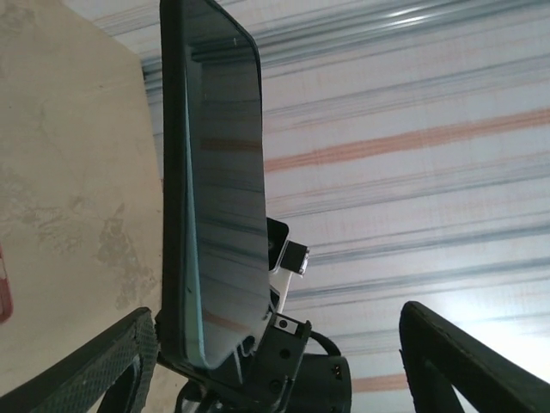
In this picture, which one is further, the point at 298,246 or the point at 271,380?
the point at 298,246

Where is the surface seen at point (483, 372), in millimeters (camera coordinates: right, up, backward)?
(39, -31, -61)

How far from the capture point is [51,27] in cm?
46.8

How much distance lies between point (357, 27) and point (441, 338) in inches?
29.38

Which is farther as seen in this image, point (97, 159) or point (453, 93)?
point (453, 93)

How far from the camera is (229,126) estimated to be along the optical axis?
0.461 ft

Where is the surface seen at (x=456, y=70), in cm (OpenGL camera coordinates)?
(38.5, 27.9, -69.0)

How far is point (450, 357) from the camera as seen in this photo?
2.80 inches

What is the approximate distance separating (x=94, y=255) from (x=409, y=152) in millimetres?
625

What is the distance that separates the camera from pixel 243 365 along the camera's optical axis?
0.644 feet

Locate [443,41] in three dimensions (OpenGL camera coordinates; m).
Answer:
(0.356, 0.338, -0.689)

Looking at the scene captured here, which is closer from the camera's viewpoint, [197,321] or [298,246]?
[197,321]

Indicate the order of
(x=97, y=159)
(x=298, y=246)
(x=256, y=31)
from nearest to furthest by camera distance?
(x=298, y=246) → (x=97, y=159) → (x=256, y=31)

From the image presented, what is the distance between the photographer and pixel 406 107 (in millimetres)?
708

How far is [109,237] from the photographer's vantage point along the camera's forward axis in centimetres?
52.0

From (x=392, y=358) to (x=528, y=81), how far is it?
25.56 inches

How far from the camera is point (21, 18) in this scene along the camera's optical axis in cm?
41.9

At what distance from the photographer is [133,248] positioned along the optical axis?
1.907ft

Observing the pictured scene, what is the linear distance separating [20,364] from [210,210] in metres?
0.362

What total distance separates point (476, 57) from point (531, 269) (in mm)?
457

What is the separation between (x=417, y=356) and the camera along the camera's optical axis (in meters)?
0.086

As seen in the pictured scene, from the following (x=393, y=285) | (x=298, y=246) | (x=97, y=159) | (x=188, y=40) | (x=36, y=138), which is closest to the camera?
(x=188, y=40)

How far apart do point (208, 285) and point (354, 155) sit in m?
0.647
